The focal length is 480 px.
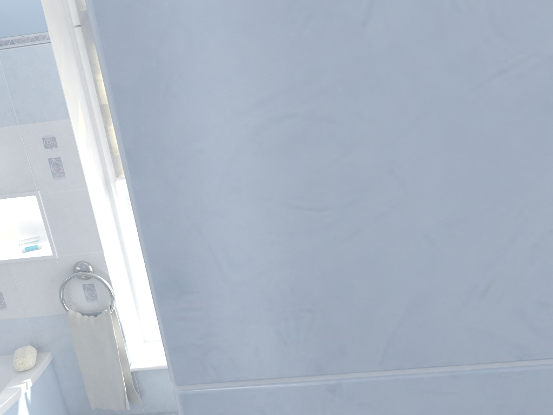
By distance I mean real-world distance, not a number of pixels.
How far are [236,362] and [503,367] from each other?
0.13m

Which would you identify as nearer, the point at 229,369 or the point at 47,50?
the point at 229,369

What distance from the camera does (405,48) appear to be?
19 cm

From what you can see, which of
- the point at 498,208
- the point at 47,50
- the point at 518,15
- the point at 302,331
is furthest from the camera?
the point at 47,50

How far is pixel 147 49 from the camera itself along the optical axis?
196mm

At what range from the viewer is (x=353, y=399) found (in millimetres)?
243

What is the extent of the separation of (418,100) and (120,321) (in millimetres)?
2581

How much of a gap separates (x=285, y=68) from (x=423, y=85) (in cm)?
6

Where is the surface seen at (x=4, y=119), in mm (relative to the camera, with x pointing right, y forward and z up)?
(-1269, 2231, 411)

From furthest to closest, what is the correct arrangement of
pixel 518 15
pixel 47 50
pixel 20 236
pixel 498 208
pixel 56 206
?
pixel 20 236
pixel 56 206
pixel 47 50
pixel 498 208
pixel 518 15

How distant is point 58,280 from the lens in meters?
2.48

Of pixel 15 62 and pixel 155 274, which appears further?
pixel 15 62

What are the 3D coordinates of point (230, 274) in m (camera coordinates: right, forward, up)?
(-0.02, 0.22, -0.03)

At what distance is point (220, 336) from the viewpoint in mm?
236

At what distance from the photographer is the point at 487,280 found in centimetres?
22

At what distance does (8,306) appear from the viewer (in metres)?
2.54

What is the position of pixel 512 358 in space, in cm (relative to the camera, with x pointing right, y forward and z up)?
(11, 23, -7)

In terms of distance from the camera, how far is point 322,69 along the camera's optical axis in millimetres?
194

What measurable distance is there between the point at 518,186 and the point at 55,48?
234 cm

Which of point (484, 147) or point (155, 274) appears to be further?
point (155, 274)

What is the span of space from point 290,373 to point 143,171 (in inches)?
4.8

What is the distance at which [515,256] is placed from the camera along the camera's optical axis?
215 millimetres

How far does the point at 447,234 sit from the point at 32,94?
2366mm
